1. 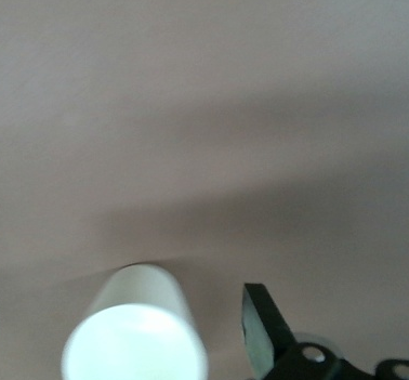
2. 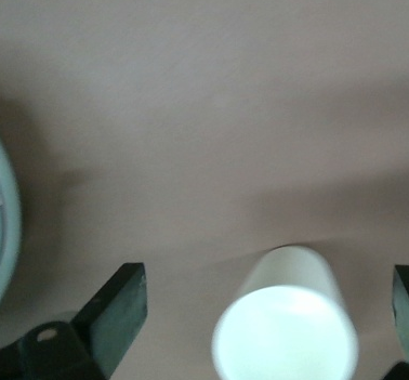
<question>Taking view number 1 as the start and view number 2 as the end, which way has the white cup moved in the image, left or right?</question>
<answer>right</answer>
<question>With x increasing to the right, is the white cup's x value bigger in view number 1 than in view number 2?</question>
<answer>no</answer>
